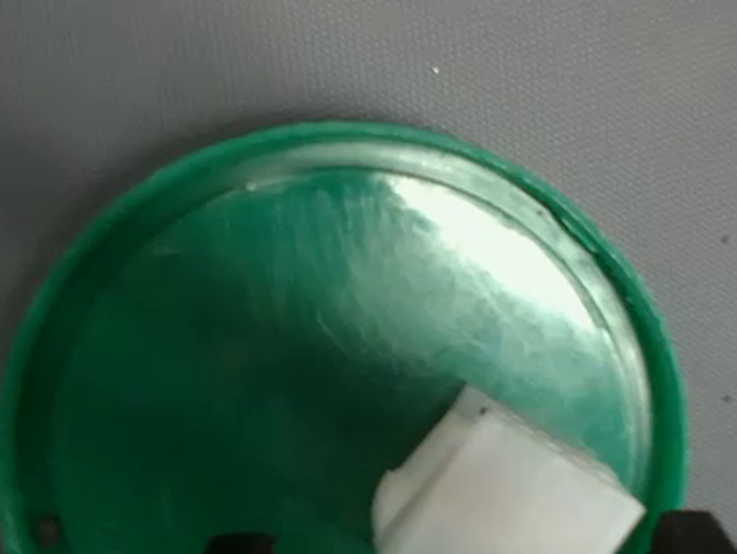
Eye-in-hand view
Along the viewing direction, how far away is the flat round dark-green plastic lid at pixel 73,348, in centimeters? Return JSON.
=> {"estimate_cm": 15.4}
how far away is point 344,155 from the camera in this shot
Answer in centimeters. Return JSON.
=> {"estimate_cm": 15.0}
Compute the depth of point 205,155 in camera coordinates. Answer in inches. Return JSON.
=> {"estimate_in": 5.8}
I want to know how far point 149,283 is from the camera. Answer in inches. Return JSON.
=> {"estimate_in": 6.0}
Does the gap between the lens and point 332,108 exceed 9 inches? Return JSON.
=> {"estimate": false}
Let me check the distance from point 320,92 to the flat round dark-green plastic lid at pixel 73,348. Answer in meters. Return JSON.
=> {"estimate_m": 0.046}
